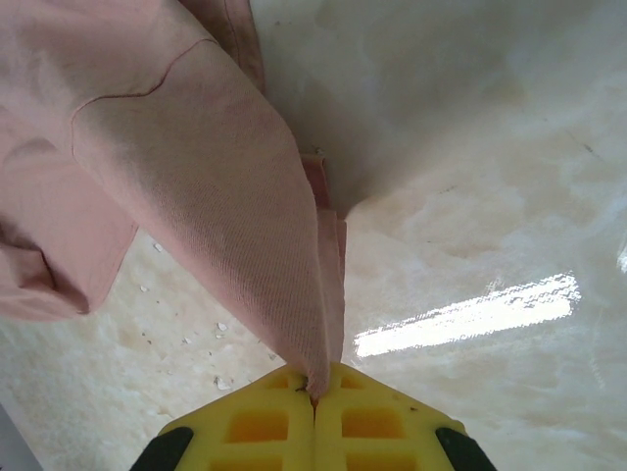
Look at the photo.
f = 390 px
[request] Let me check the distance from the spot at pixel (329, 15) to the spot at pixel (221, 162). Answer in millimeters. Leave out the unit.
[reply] 81
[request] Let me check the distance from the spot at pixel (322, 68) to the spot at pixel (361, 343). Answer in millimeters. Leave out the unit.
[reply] 141
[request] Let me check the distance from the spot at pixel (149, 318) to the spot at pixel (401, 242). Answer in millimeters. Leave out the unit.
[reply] 232
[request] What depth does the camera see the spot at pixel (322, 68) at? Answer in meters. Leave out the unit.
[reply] 0.169
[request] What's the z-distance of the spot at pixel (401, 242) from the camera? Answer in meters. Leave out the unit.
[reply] 0.179
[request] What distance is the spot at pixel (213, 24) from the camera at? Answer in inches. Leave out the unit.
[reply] 7.3
